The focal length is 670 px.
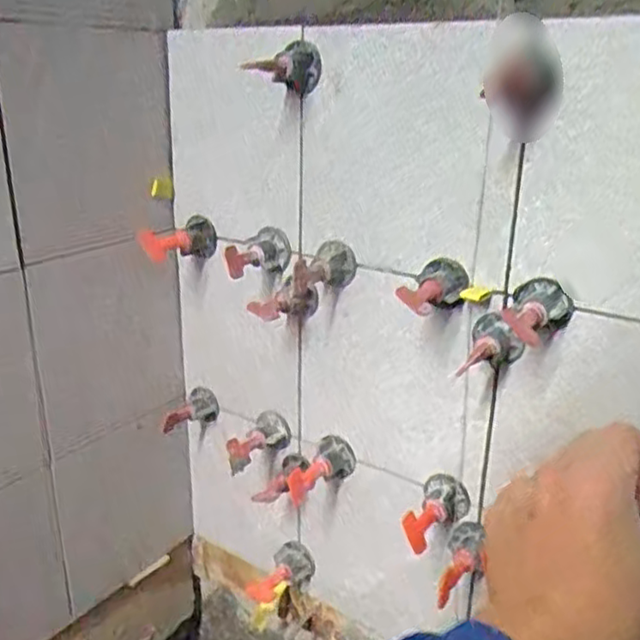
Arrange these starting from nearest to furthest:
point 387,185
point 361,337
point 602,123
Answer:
point 602,123, point 387,185, point 361,337

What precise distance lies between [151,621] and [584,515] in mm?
457

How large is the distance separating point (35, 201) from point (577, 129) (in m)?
0.42

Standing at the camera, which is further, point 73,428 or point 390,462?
point 73,428

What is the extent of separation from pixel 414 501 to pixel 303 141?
265 mm

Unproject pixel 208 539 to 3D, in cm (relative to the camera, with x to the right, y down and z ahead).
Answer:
(-11.0, 21.5, 65.3)

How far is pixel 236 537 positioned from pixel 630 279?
17.59 inches

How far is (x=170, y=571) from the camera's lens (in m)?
0.62

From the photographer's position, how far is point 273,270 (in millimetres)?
486

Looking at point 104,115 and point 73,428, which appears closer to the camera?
point 104,115

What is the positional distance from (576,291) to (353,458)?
213 millimetres

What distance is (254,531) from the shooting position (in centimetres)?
64.0

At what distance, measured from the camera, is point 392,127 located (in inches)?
16.12

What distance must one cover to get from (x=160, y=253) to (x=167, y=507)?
0.852ft

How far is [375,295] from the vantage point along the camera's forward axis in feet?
1.49

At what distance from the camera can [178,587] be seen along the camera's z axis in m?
0.64

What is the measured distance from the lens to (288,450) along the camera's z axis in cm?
54.0

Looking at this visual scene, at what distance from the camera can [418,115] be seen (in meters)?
0.40

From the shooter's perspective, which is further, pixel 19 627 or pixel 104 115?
pixel 19 627

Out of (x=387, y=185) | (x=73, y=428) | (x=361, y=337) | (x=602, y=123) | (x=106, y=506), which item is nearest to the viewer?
(x=602, y=123)

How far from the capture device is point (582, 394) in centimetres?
39.3

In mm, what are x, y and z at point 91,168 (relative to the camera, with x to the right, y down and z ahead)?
(-168, -112, 490)

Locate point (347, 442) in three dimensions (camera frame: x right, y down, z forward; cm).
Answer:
(2.0, 9.2, 50.4)
